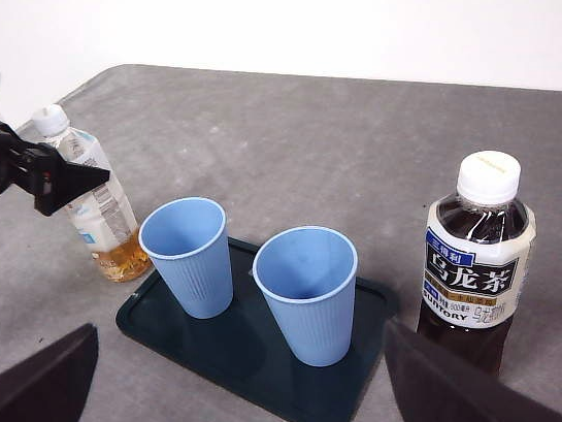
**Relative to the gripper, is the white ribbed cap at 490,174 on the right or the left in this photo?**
right

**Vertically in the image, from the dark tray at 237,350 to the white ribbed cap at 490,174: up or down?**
up

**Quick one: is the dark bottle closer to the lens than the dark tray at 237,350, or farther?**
closer

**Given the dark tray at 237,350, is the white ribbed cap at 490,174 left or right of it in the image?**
right

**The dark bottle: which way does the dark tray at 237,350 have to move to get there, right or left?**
right

